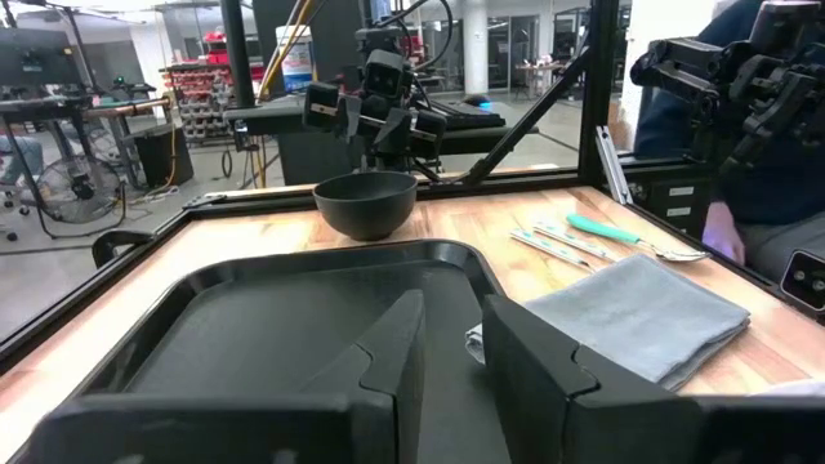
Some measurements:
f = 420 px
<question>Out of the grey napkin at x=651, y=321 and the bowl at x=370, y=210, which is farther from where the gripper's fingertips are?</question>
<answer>the bowl</answer>
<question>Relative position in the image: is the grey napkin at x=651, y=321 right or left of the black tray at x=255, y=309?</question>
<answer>right</answer>
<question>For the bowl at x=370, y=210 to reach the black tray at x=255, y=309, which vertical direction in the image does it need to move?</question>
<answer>down</answer>
